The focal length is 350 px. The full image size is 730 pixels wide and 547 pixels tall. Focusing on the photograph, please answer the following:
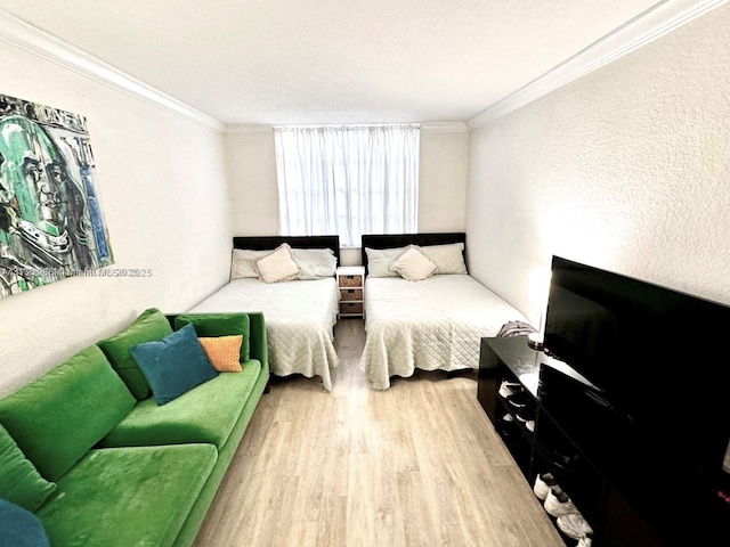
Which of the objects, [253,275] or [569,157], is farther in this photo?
[253,275]

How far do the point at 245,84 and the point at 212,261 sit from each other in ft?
6.63

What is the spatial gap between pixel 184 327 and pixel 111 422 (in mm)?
735

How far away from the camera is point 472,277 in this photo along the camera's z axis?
432cm

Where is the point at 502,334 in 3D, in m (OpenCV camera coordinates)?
(1.10, 0.49, 2.78)

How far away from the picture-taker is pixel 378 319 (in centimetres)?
298

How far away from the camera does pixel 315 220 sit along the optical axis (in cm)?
459

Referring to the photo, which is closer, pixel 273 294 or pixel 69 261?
pixel 69 261

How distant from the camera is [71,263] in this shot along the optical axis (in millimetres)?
1958

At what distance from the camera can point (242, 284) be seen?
13.4 feet

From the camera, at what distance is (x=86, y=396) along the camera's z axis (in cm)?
170

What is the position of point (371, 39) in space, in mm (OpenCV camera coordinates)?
(33, -1228, 1824)

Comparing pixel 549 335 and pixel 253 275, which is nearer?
pixel 549 335

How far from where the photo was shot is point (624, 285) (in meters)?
1.55

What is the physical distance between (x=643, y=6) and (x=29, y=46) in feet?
9.49

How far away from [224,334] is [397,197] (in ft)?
9.38

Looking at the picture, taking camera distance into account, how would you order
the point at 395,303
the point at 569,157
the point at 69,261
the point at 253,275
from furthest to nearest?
the point at 253,275 → the point at 395,303 → the point at 569,157 → the point at 69,261

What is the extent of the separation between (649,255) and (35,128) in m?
3.16

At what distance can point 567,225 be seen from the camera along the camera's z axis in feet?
7.87

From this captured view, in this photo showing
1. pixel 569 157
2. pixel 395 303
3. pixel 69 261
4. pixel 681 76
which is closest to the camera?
pixel 681 76

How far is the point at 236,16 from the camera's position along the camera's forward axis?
1.57 m

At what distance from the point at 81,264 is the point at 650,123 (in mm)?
3134

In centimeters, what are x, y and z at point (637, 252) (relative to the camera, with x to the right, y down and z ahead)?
(141, -11, 180)
